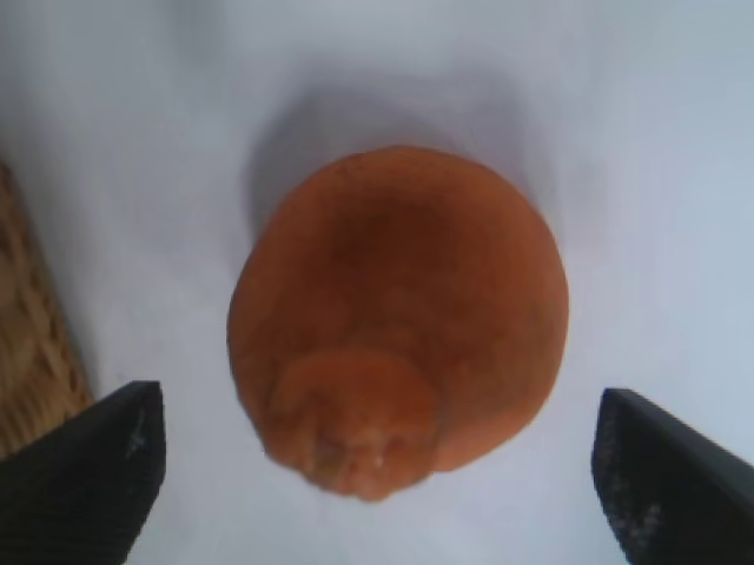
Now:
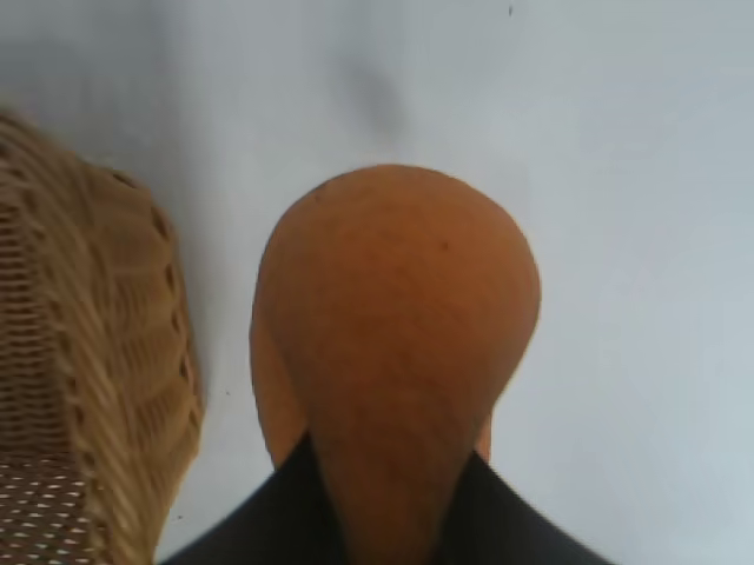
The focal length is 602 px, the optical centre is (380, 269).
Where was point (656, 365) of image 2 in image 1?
[682, 328]
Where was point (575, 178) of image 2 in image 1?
[572, 82]
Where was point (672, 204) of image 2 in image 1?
[709, 112]
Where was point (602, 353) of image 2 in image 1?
[610, 317]
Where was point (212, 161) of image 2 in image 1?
[70, 89]
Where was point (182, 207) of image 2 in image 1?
[42, 155]
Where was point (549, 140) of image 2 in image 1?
[534, 28]
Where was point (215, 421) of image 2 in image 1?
hidden
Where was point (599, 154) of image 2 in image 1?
[606, 45]
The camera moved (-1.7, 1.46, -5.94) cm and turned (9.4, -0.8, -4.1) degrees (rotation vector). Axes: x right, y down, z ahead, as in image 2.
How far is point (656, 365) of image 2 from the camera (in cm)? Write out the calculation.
Same point in image 1: (682, 328)
Lens distortion: small
Without the rotation = (682, 328) rotated by (-9.4, 0.8, 4.1) degrees = (694, 454)
Disparity in y = 454 - 365 = 89 px
Pixels from centre = 454 - 269 = 185 px
Depth = (focal length × move down - pixels from centre × move ahead) / disparity = (602 × 1.46 - 185 × (-5.94)) / 89 = (878.92 - (-1098.9)) / 89 = 1977.82 / 89 = 22.2 cm
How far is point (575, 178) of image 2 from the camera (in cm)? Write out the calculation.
Same point in image 1: (572, 82)
Lens distortion: small
Without the rotation = (572, 82) rotated by (-9.4, 0.8, 4.1) degrees = (584, 199)
Disparity in y = 199 - 178 = 21 px
Pixels from centre = 199 - 269 = -70 px
Depth = (focal length × move down - pixels from centre × move ahead) / disparity = (602 × 1.46 - (-70) × (-5.94)) / 21 = (878.92 - 415.8) / 21 = 463.12 / 21 = 22.1 cm
